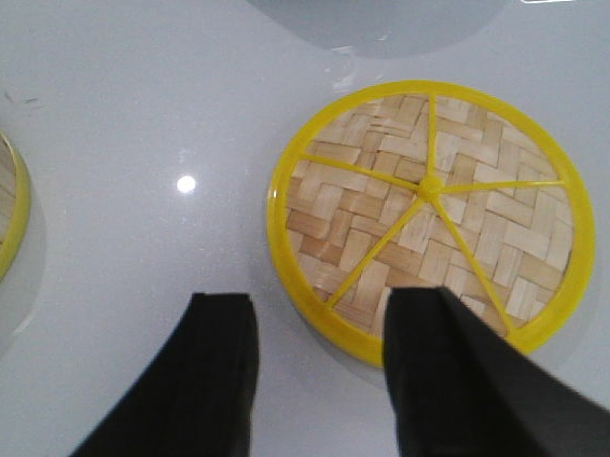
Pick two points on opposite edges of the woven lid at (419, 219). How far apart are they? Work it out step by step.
Physical size ≈ 21.8 cm
Edges: (268, 234), (588, 204)
Apparent size = √((588 − 268)² + (234 − 204)²) = 321 px
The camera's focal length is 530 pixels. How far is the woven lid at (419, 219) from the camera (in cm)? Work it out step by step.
Depth = focal length × physical size / apparent size = 530 × 21.8 / 321 = 36.0 cm
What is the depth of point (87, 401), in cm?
33.8
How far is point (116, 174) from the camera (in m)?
0.415
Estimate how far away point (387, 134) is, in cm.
38.1
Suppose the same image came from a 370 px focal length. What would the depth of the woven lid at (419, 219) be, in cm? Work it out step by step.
Depth = focal length × physical size / apparent size = 370 × 21.8 / 321 = 25.1 cm
